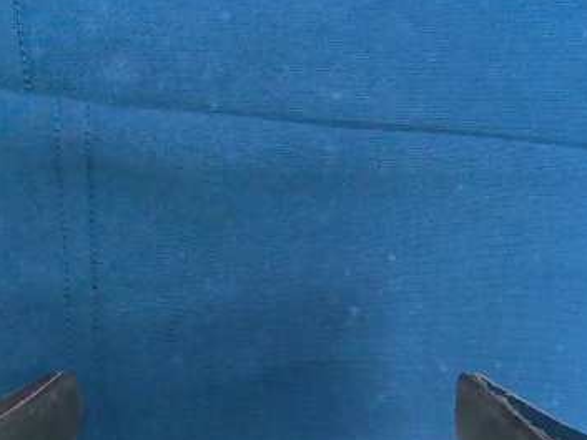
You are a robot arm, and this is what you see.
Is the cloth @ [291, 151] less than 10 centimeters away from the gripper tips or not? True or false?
True.
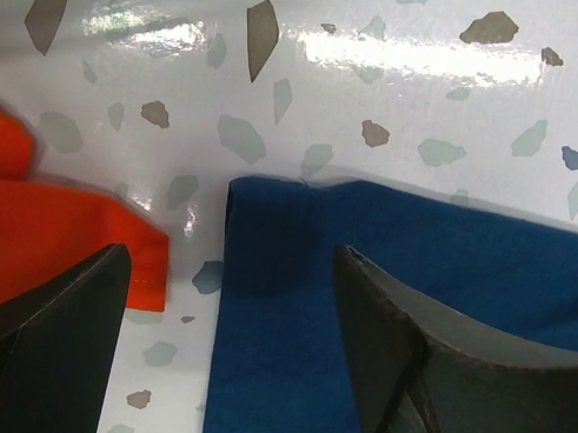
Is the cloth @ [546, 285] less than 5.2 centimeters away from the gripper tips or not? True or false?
False.
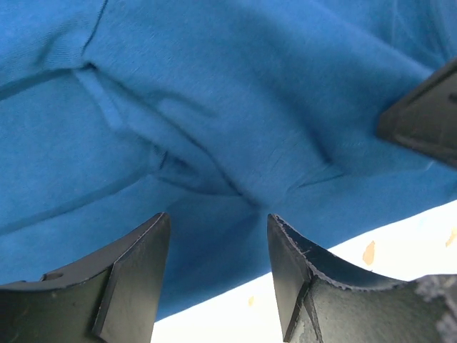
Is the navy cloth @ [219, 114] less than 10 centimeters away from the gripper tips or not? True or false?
True.
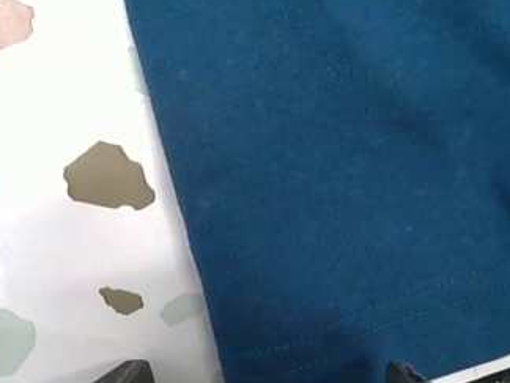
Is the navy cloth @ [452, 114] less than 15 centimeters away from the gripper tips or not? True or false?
True.
